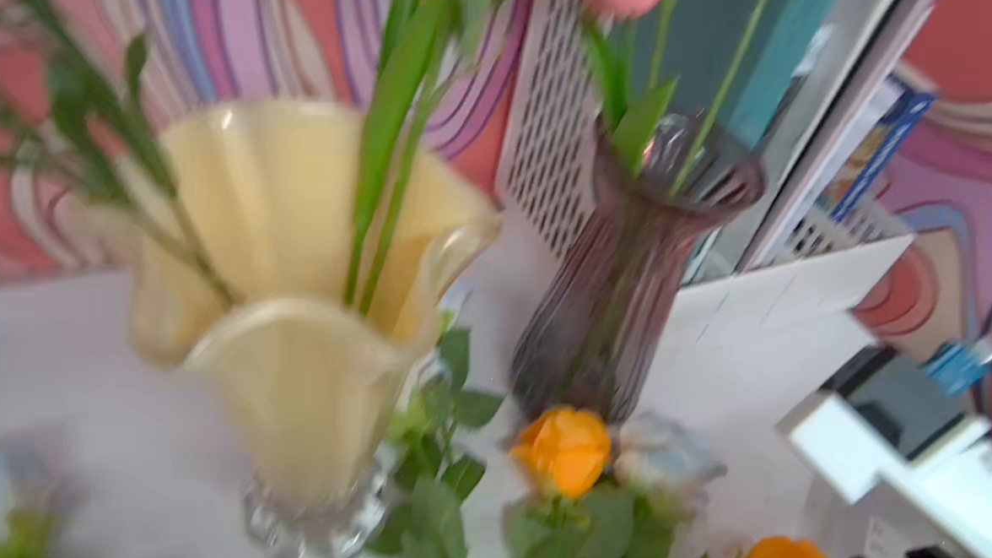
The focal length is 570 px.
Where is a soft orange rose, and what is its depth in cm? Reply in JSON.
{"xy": [564, 446], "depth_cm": 38.0}
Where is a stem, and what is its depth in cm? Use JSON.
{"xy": [711, 116], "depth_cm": 32.6}
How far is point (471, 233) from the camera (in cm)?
21.4
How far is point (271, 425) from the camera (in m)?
0.235
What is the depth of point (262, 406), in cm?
22.1
